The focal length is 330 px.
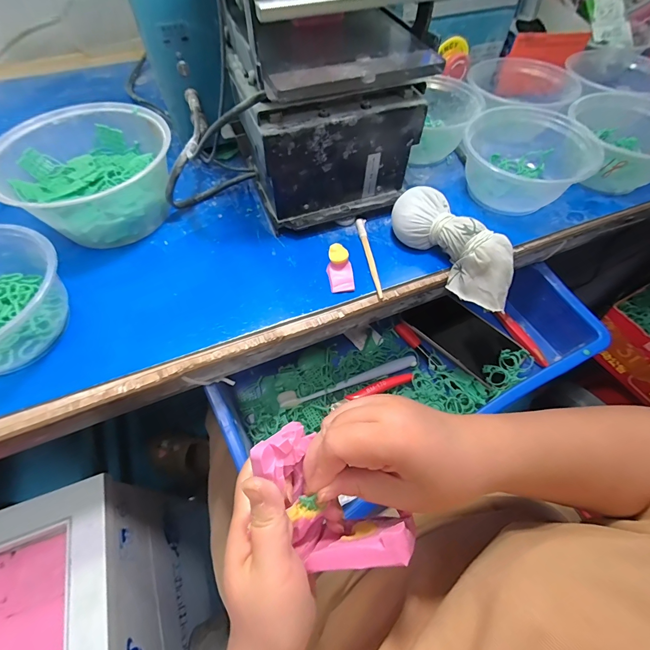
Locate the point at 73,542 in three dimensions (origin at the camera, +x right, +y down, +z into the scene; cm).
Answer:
(-26.2, 22.6, 34.4)

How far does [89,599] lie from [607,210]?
68.1cm

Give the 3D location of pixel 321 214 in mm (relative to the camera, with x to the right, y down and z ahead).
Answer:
(-3, -120, 359)

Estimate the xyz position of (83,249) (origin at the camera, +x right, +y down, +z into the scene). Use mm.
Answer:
(-254, -80, 348)

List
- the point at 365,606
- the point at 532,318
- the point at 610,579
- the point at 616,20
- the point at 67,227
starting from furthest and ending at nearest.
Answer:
1. the point at 616,20
2. the point at 532,318
3. the point at 67,227
4. the point at 365,606
5. the point at 610,579

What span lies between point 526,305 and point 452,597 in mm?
374

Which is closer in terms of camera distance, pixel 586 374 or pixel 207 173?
pixel 207 173

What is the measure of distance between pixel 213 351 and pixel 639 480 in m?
0.339

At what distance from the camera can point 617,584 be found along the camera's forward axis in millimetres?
170

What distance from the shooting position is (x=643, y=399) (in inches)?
21.65

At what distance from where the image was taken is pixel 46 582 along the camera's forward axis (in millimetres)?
344

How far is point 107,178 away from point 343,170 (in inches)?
9.90

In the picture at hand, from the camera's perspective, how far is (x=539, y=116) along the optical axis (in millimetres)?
385

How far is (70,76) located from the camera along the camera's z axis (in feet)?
1.800

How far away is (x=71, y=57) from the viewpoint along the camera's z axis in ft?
1.906

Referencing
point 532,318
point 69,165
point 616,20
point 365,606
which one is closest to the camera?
point 365,606

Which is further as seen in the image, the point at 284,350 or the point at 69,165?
the point at 69,165

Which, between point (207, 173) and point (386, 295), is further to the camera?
point (207, 173)

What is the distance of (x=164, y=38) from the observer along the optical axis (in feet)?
1.065

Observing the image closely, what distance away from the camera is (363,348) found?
0.443 metres

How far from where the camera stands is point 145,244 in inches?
13.98

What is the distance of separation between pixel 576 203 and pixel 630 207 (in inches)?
2.36
